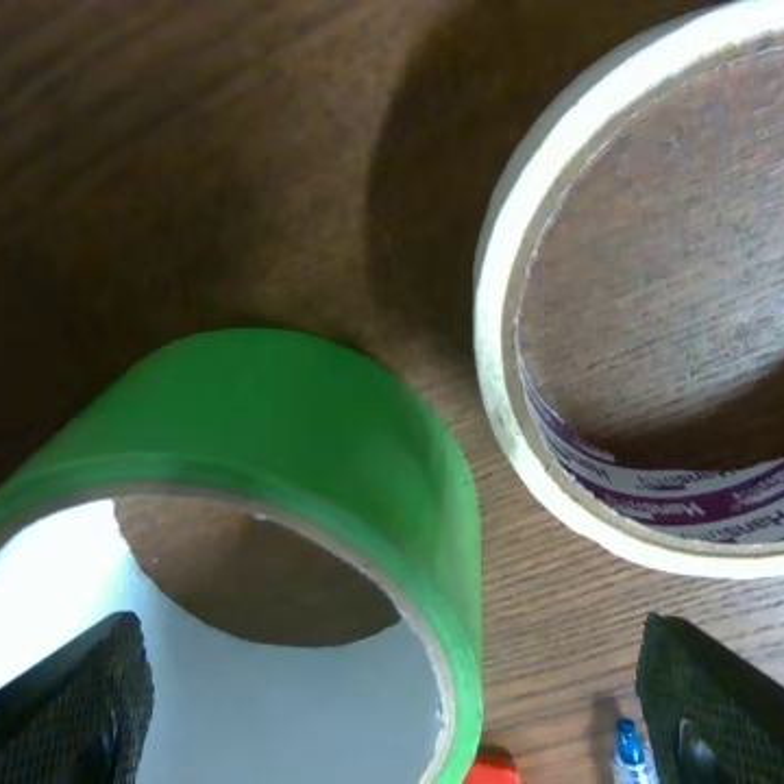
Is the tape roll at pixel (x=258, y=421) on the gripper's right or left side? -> left
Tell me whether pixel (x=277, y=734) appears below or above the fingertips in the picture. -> below
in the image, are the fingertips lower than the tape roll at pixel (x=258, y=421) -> yes
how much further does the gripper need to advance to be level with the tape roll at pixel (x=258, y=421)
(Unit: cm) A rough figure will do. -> around 2 cm
